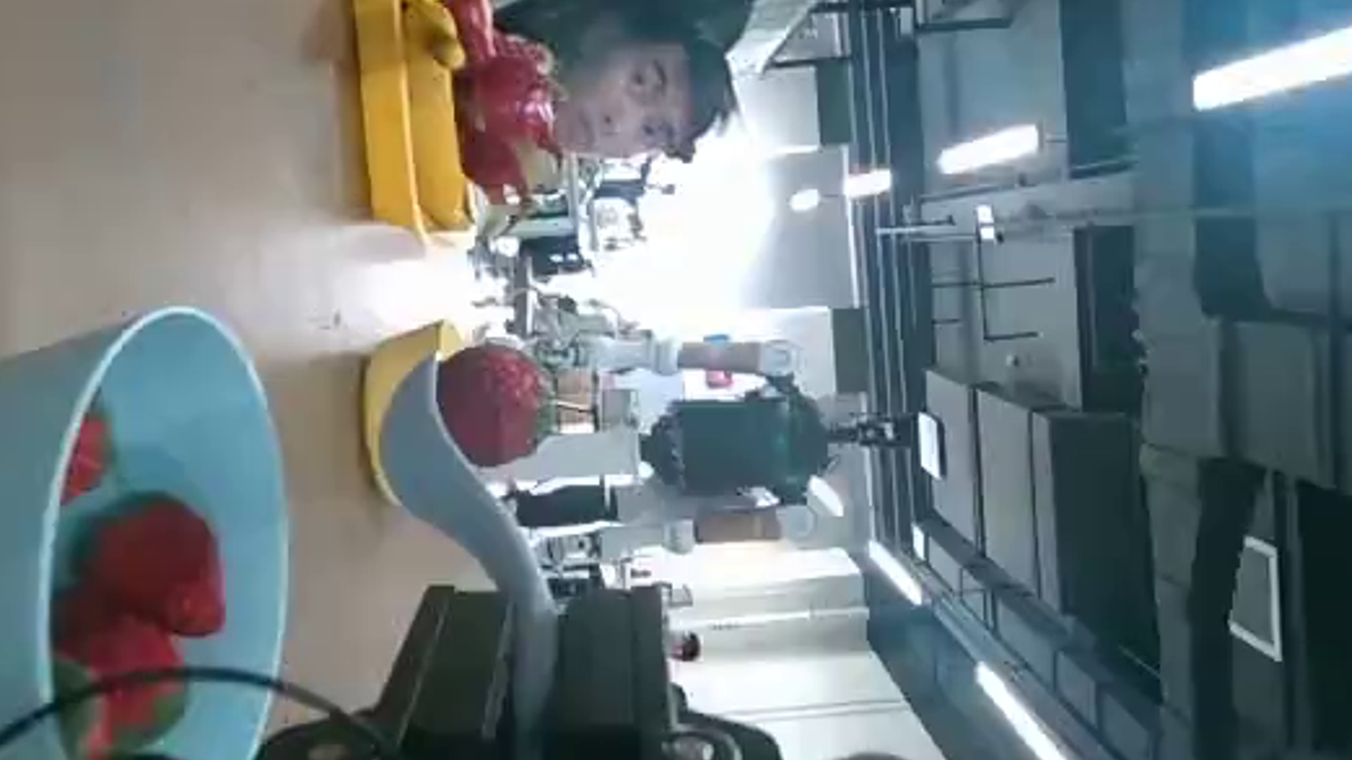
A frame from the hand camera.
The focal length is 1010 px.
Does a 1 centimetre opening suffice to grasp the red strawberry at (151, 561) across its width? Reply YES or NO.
NO

